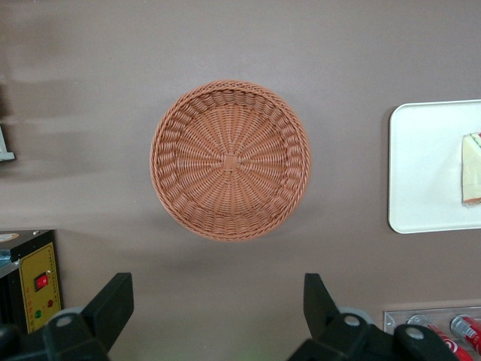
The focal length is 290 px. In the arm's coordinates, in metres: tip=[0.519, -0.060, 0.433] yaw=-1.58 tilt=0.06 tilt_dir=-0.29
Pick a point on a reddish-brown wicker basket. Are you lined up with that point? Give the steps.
Reddish-brown wicker basket: pixel (231, 152)
Going straight down, the gripper lands at: (231, 187)
Error right in the image ≈ -0.001 m
Error up in the image ≈ 0.069 m
Image right, in the arm's axes = (cos(yaw), sin(yaw)) = (cos(-1.58), sin(-1.58)) = (-0.009, -1.000)
Image up, in the arm's axes = (-sin(yaw), cos(yaw)) = (1.000, -0.009)
Move = error right × image right + error up × image up = -0.001 × (-0.009, -1.000) + 0.069 × (1.000, -0.009) = (0.069, 0.000) m
Goal = tip + move = (0.519, -0.060) + (0.069, 0.000) = (0.588, -0.060) m
Distance to move = √(0.069² + 0.000²) = 0.069 m
Lined up (within 0.02 m)? 0.069 ≥ 0.02, so no
